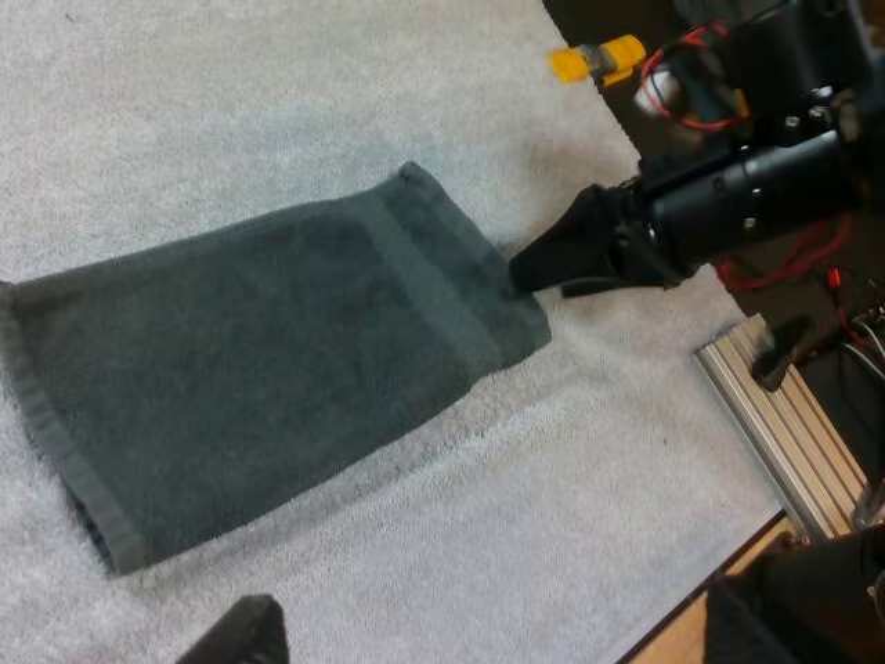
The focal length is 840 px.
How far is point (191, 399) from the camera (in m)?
0.41
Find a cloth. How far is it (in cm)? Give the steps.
Location: (201, 376)
Endpoints: (225, 228), (331, 474)
Size in the image = sqrt((331 - 225)^2 + (474 - 228)^2) = 268 px
Actual size: about 14.3 cm
Depth = focal length * actual size / size in the image = 840 * 14.3 / 268 = 44.8 cm
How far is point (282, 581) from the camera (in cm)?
39.7
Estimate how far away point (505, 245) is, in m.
0.56
